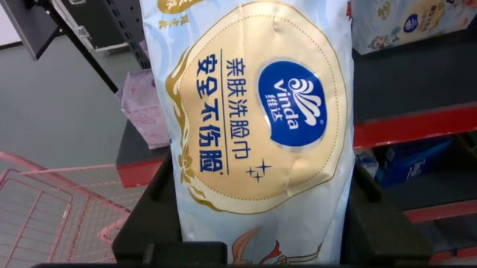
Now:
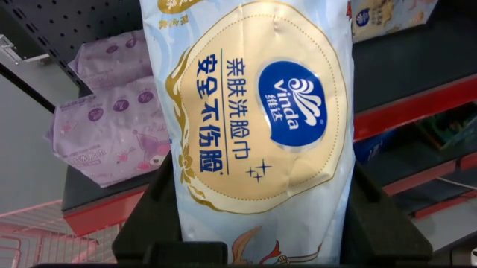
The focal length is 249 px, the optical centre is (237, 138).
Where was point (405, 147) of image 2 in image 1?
[452, 171]
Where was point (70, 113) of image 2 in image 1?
[137, 79]
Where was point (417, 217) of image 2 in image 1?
[460, 255]
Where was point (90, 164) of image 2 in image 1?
[147, 122]
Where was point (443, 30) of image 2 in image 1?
out of view
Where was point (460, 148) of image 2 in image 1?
out of view
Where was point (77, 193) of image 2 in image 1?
[129, 150]
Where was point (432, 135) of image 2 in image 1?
out of view
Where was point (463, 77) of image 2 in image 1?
out of view
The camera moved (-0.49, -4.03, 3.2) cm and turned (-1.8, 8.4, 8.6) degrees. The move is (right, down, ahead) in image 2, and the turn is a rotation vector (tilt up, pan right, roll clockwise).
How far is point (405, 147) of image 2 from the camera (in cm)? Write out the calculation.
In image 1: (452, 171)
Lens distortion: small
Corrected for the turn = (452, 171) rotated by (1.8, -8.4, -8.6) degrees = (396, 134)
Shift in y = 134 − 147 = -13 px
Pixels from centre = 134 − 138 = -4 px
Depth = (focal length × move down − pixels from centre × move ahead) ÷ shift = (249 × (-4.03) − (-4) × 3.2) ÷ (-13) = (-1003.47 − (-12.8)) ÷ (-13) = -990.67 ÷ (-13) = 76.2 cm
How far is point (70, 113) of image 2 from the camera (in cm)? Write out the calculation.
In image 1: (137, 79)
Lens distortion: small
Corrected for the turn = (137, 79) rotated by (1.8, -8.4, -8.6) degrees = (81, 86)
Shift in y = 86 − 113 = -27 px
Pixels from centre = 86 − 138 = -52 px
Depth = (focal length × move down − pixels from centre × move ahead) ÷ shift = (249 × (-4.03) − (-52) × 3.2) ÷ (-27) = (-1003.47 − (-166.4)) ÷ (-27) = -837.07 ÷ (-27) = 31.0 cm
